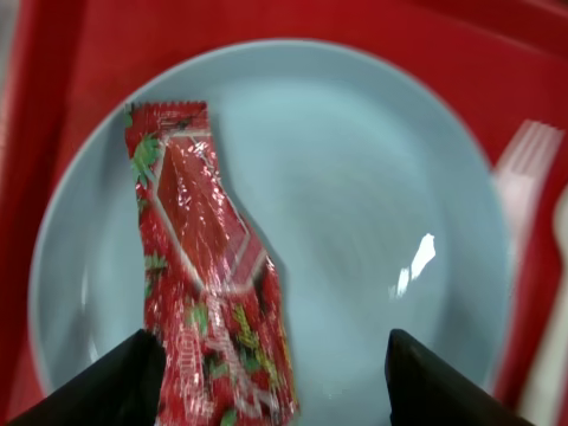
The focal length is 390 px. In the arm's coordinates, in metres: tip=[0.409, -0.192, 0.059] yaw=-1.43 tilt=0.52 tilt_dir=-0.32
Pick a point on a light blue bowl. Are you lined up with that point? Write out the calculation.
Light blue bowl: at (357, 178)
Spot straight below the gripper: (242, 307)
Error right in the picture ≈ 0.053 m
Error up in the picture ≈ 0.050 m
Picture right, in the arm's axes = (cos(yaw), sin(yaw)) = (cos(-1.43), sin(-1.43)) = (0.140, -0.990)
Picture up, in the arm's axes = (-sin(yaw), cos(yaw)) = (0.990, 0.140)
Move = error right × picture right + error up × picture up = 0.053 × (0.140, -0.990) + 0.050 × (0.990, 0.140) = (0.057, -0.045) m
Goal = tip + move = (0.409, -0.192) + (0.057, -0.045) = (0.466, -0.237) m
Length of the move = √(0.057² + (-0.045)²) = 0.073 m
Lined up (within 0.02 m)? 0.073 ≥ 0.02, so no
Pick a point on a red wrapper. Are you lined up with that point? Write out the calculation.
Red wrapper: at (212, 317)
Spot straight below the gripper: (242, 307)
Error right in the picture ≈ -0.011 m
Error up in the picture ≈ -0.004 m
Picture right, in the arm's axes = (cos(yaw), sin(yaw)) = (cos(-1.43), sin(-1.43)) = (0.140, -0.990)
Picture up, in the arm's axes = (-sin(yaw), cos(yaw)) = (0.990, 0.140)
Move = error right × picture right + error up × picture up = -0.011 × (0.140, -0.990) + (-0.004) × (0.990, 0.140) = (-0.005, 0.010) m
Goal = tip + move = (0.409, -0.192) + (-0.005, 0.010) = (0.404, -0.182) m
Length of the move = √((-0.005)² + 0.010²) = 0.011 m
Lined up (within 0.02 m)? 0.011 < 0.02, so yes
